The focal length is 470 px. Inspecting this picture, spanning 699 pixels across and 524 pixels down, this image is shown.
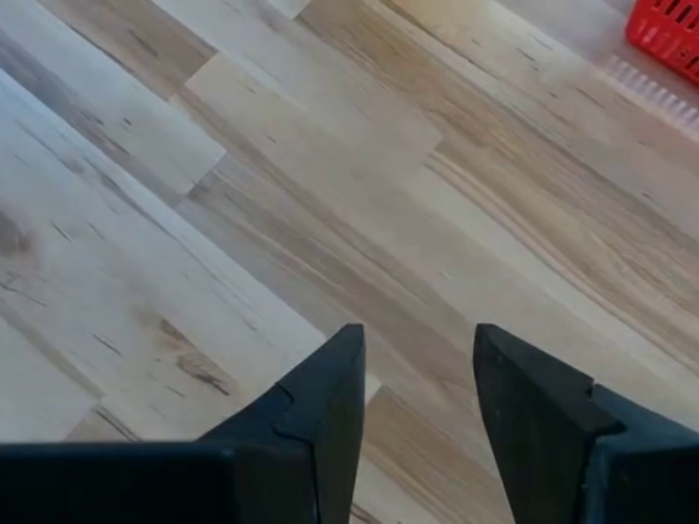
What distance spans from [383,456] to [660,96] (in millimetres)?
255

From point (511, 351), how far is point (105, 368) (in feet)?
0.706

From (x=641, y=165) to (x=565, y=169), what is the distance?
4.4 cm

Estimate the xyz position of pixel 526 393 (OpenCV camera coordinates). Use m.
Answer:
(0.029, 0.022, 0.076)

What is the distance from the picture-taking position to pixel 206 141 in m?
0.267

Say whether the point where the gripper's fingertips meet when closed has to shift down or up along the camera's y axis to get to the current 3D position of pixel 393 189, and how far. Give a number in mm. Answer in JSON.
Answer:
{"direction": "up", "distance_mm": 58}

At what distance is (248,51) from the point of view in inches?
11.08

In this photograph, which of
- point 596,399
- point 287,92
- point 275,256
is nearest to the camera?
point 596,399

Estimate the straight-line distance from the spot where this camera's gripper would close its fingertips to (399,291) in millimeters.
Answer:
134

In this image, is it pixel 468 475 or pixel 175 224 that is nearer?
pixel 468 475

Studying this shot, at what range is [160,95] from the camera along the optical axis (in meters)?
0.276

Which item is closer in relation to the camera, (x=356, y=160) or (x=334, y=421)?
(x=334, y=421)

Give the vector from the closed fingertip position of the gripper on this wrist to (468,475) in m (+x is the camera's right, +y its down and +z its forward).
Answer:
(0.038, 0.082, 0.109)

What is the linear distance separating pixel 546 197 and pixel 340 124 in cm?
12.1

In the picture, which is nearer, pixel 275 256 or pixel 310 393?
pixel 310 393

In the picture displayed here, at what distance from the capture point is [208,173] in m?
0.262

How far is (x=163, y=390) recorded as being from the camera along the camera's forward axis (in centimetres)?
23.4

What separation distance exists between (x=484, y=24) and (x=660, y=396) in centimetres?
23.1

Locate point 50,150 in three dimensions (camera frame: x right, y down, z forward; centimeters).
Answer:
(-16.4, -6.1, 27.0)

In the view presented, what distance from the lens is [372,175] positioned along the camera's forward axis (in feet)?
0.848

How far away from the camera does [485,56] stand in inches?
10.82

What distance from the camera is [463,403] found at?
22.6cm

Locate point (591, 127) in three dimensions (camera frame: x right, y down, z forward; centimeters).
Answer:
(13.9, -7.7, 26.0)

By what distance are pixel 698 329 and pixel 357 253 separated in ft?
0.590

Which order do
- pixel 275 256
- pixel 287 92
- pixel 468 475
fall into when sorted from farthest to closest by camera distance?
pixel 287 92
pixel 275 256
pixel 468 475

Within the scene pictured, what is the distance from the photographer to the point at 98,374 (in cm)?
23.7

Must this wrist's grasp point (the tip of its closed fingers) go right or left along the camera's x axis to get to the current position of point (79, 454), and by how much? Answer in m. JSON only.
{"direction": "left", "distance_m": 0.038}
